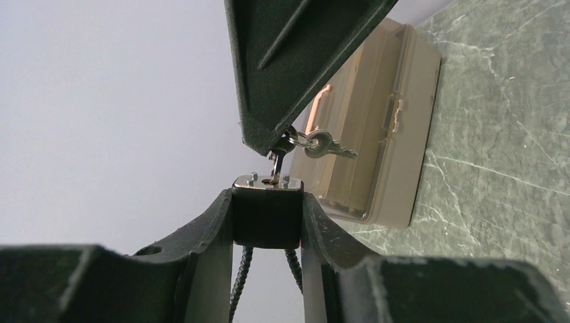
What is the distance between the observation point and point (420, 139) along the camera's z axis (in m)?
0.590

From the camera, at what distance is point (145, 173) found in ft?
2.124

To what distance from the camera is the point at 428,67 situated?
0.614 m

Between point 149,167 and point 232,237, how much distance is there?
597 mm

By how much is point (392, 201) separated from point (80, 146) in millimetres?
646

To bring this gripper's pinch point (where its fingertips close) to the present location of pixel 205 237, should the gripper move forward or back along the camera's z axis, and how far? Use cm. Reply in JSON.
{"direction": "back", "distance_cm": 6.4}

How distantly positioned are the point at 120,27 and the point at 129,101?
0.563 ft

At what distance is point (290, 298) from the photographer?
29.36 inches

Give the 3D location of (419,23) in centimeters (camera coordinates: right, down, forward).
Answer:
(37.4, -38.7, 79.4)

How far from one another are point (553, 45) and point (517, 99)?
0.284ft

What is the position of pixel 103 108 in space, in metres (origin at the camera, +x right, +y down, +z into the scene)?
(-0.394, -0.121, 0.629)

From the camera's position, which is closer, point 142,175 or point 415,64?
point 415,64

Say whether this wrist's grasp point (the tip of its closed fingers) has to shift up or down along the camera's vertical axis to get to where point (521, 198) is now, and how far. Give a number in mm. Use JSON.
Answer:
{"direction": "down", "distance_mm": 32}

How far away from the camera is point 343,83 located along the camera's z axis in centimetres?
57.8

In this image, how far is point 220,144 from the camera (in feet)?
2.341

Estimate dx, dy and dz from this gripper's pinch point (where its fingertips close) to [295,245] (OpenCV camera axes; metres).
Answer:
(0.011, 0.021, -0.012)

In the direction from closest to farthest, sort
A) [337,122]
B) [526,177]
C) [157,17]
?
[526,177]
[337,122]
[157,17]

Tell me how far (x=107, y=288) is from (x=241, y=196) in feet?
0.300

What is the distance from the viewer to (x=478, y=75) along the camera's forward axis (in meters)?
0.538

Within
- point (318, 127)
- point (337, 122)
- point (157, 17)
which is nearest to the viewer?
point (337, 122)

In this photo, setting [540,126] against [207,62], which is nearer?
[540,126]

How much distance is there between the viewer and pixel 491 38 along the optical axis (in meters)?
0.538

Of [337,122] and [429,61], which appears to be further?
[429,61]

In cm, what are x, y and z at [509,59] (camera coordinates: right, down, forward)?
(38.6, -17.8, 49.2)

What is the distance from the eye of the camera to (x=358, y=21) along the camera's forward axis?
4.14 inches

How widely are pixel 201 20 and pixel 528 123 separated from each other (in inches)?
28.07

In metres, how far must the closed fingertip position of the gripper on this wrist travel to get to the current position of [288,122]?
0.044
